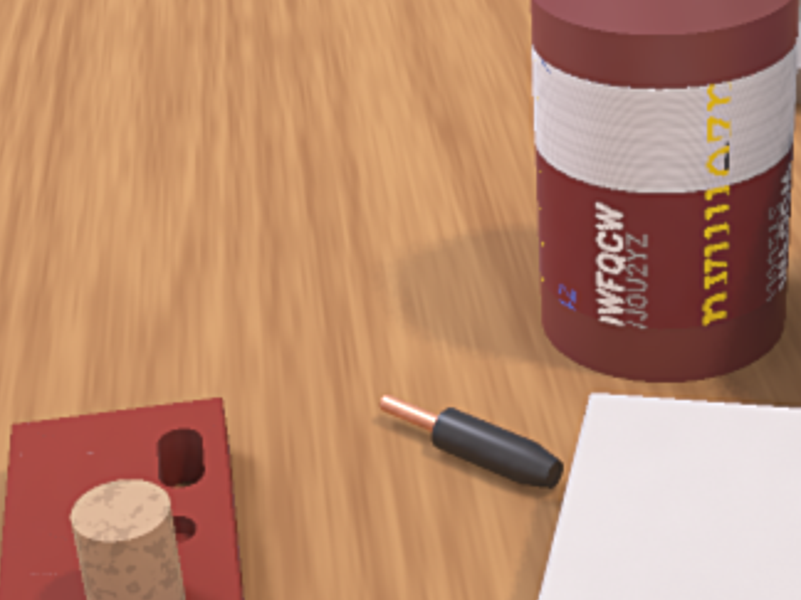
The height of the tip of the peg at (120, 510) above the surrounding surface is 2.3 centimeters.
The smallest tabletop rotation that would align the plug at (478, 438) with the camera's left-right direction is 40°.
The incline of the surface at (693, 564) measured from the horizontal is 0°.
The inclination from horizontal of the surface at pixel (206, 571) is 0°.
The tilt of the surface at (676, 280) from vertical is 0°.
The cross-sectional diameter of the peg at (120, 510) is 1.9 centimeters.
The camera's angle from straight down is 59°.
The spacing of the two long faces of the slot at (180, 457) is 1.0 centimeters.
